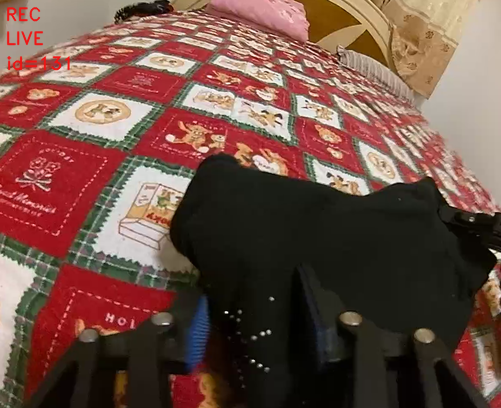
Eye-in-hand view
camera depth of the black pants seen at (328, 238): 136 millimetres
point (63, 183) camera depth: 129 millimetres
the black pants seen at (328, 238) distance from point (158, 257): 93 millimetres
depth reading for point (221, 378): 94 millimetres
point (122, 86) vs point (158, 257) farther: Point (122, 86)
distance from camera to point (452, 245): 188 millimetres
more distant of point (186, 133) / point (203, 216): Point (186, 133)
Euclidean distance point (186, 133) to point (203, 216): 133 millimetres
